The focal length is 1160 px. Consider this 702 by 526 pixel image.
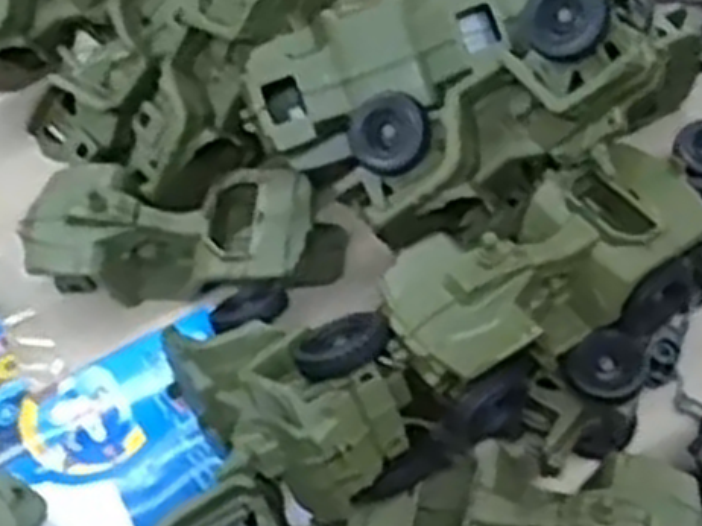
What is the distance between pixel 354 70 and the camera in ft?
2.078

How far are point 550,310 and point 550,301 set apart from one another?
0.041 feet

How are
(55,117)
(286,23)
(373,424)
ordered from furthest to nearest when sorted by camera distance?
1. (55,117)
2. (286,23)
3. (373,424)

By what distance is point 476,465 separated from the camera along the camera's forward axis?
59.3 centimetres

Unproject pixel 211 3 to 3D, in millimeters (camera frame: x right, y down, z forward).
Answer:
(-84, -157, 711)

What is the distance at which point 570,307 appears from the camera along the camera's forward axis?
1.957 ft

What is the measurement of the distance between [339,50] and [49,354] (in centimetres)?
26.8

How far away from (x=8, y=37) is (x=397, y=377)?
15.67 inches

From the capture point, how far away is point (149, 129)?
74.3cm

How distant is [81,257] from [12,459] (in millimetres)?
122

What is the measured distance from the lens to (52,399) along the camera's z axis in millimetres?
721

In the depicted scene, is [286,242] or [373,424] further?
[286,242]

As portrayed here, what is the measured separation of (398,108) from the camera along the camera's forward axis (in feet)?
2.014

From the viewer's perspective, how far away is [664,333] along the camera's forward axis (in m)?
0.678

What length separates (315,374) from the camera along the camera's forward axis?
551 mm

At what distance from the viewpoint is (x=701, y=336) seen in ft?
2.934

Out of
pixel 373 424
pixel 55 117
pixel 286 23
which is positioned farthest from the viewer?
pixel 55 117

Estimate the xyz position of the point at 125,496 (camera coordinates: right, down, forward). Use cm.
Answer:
(-12.6, 13.1, 68.1)

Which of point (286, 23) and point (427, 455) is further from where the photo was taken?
point (286, 23)

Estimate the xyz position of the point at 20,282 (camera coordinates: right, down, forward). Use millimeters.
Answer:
(-210, 11, 770)

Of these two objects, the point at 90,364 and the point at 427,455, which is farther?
the point at 90,364

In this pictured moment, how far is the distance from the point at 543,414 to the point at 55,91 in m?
0.373

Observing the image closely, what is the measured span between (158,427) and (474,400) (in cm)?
22.5
